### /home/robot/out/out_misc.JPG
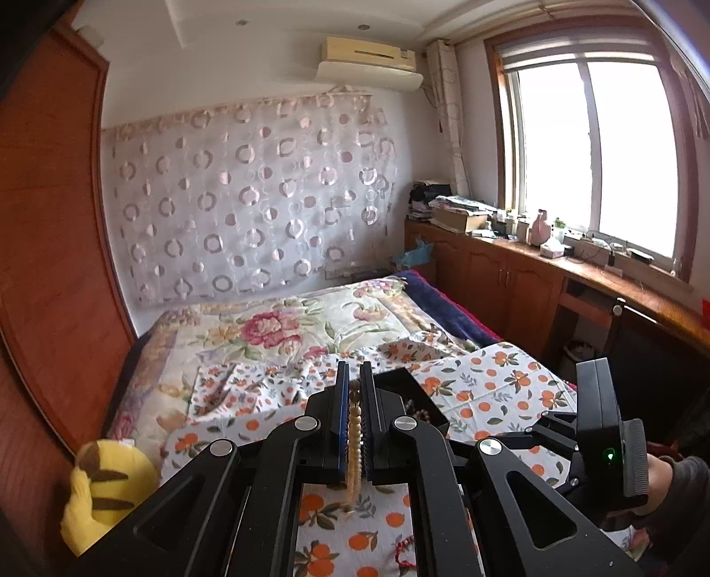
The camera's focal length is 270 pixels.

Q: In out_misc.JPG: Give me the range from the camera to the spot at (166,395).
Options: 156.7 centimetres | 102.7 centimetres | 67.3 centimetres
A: 67.3 centimetres
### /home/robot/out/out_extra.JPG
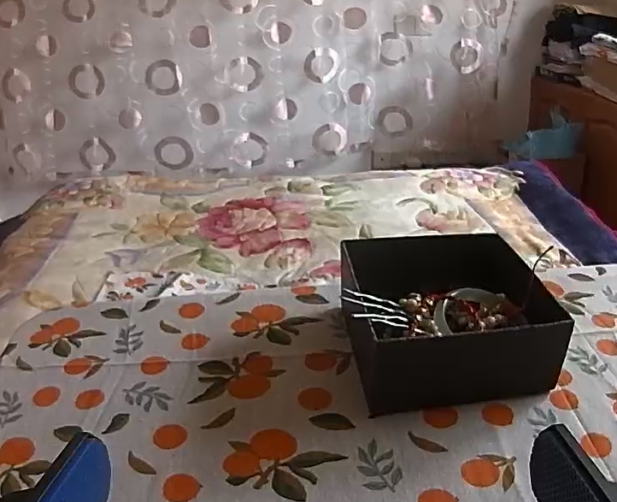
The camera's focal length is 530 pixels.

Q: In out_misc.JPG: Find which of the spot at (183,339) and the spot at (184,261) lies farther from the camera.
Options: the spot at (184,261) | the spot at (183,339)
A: the spot at (184,261)
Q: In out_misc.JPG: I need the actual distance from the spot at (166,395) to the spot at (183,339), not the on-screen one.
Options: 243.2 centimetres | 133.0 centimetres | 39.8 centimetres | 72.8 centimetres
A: 39.8 centimetres
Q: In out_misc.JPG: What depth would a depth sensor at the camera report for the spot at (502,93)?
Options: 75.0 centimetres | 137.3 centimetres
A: 137.3 centimetres
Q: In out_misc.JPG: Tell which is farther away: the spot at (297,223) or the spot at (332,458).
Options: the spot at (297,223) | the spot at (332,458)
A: the spot at (297,223)
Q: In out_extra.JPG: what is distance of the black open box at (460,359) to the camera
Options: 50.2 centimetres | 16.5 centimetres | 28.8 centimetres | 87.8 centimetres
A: 28.8 centimetres
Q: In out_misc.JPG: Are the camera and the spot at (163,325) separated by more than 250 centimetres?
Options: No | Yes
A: No
